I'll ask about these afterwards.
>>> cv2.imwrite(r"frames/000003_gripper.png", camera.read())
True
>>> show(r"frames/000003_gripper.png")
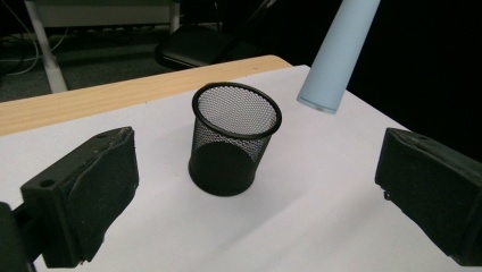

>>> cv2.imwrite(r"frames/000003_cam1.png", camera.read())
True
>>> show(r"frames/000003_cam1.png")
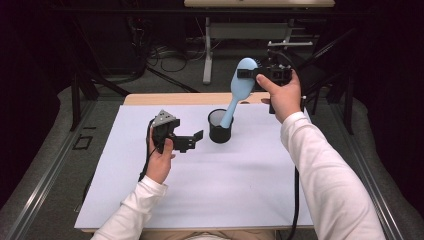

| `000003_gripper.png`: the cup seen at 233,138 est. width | 75 millimetres |
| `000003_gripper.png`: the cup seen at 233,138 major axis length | 126 millimetres |
